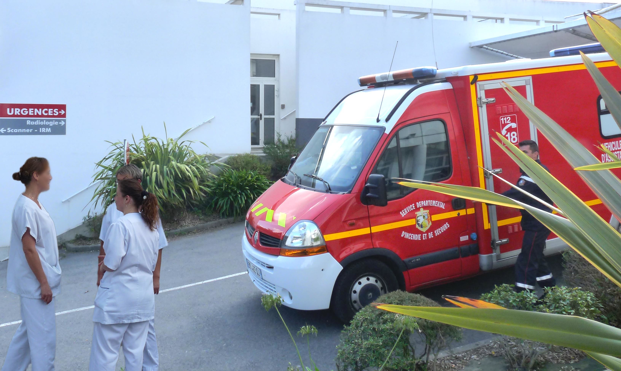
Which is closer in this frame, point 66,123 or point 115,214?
point 115,214

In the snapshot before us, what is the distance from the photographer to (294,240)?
4758 mm

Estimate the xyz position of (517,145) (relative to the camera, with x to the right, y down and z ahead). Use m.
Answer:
(2.40, -0.46, 5.50)

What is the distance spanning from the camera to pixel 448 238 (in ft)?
17.3

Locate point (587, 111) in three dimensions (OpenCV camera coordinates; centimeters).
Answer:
(355, -95, 608)

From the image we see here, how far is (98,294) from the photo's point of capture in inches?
136

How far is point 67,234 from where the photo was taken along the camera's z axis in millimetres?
10719

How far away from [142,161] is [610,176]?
9742mm

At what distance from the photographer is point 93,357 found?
134 inches

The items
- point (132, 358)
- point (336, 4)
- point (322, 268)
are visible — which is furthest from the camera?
point (336, 4)

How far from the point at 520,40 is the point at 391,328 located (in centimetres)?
1344

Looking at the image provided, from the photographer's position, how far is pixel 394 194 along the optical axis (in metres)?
5.06

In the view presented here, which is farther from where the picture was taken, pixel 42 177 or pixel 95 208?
pixel 95 208

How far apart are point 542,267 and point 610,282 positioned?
3.67 ft

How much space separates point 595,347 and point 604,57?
19.8 ft

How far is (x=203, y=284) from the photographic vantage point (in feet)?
23.0

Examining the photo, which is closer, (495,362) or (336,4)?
(495,362)

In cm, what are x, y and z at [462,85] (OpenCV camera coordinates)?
(173, -114, 538)

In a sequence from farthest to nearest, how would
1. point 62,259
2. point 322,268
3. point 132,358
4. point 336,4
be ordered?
point 336,4 > point 62,259 > point 322,268 > point 132,358

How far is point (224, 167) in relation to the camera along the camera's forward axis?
11695 mm

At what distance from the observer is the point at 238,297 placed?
6344 mm

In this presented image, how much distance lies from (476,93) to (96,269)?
6.87m

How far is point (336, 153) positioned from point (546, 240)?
2563 mm
